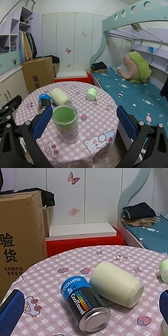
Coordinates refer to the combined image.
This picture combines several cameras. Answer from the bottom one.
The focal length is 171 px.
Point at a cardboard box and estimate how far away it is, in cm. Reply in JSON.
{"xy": [11, 239], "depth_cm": 105.7}
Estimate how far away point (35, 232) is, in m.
1.071
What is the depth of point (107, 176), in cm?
168.6
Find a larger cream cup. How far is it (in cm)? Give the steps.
Position in the image: (115, 284)
Edges: (107, 299), (124, 270)
Apparent size = √((124 − 107)² + (299 − 270)²) = 34 px
Actual size ≈ 7.3 cm
Distance from the camera = focal length × actual size / apparent size = 171 × 7.3 / 34 = 36.7 cm
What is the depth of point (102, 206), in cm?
181.5
